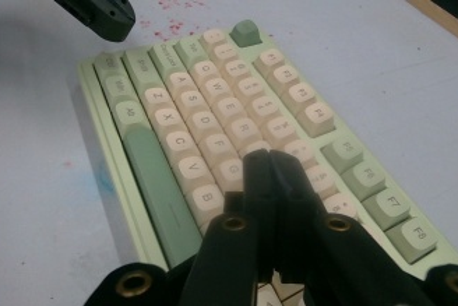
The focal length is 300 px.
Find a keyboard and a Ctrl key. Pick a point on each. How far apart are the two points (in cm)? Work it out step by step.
Keyboard: at (201, 98), depth: about 18.8 cm
Ctrl key: at (411, 235), depth: about 14.5 cm
Offset in the image plane: about 13.0 cm
Depth offset = 18.8 - 14.5 = 4.3 cm
Distance = sqrt(offset in the image plane^2 + depth offset^2) = sqrt(13.0^2 + 4.3^2) = 13.7 cm
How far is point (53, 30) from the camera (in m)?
0.250
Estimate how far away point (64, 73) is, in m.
0.224
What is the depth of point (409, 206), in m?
0.153
